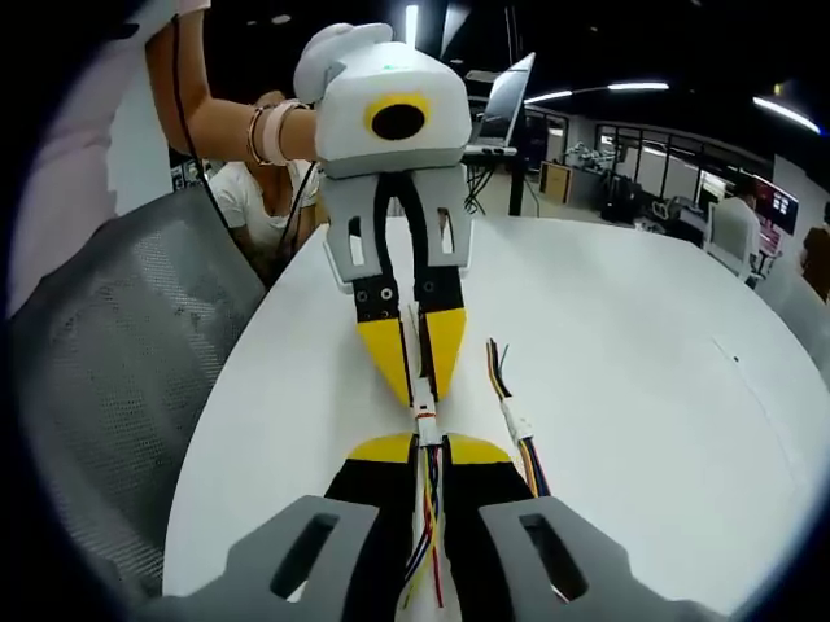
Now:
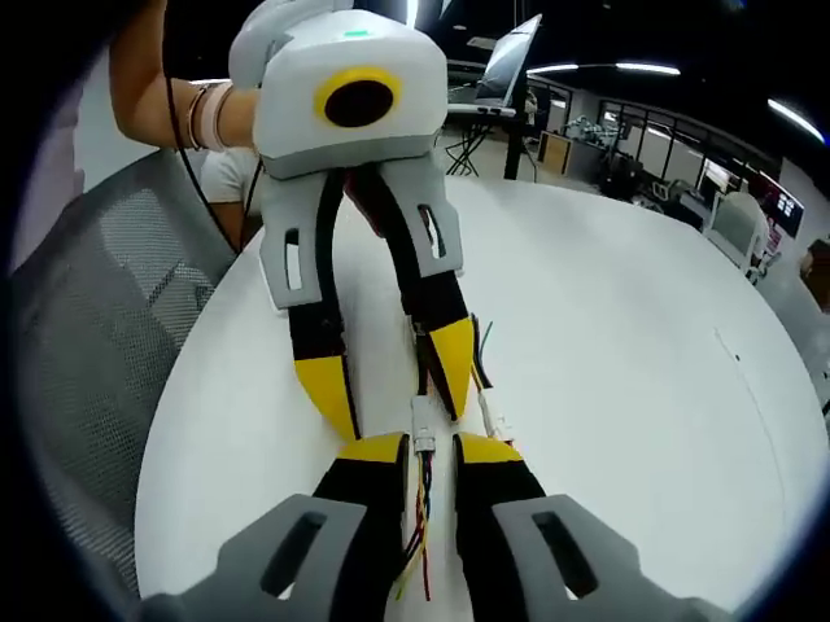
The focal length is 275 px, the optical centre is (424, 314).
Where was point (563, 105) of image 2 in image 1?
[560, 133]
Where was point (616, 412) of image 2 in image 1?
[623, 412]
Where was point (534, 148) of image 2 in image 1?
[536, 178]
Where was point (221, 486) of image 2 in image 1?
[262, 492]
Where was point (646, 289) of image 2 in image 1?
[646, 305]
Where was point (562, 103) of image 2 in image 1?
[559, 131]
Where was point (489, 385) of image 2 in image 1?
[509, 394]
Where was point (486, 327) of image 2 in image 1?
[503, 348]
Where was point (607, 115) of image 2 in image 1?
[603, 140]
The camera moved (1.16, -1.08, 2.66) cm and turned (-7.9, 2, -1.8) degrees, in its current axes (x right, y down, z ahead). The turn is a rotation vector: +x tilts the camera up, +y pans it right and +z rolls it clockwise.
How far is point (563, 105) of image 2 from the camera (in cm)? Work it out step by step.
Match in image 1: (560, 133)
Lens distortion: too large to triangulate
Depth by eye ≈ 385.2 cm
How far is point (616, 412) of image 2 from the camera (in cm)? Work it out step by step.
Match in image 1: (623, 412)
Lens distortion: too large to triangulate
Depth by eye ≈ 14.1 cm
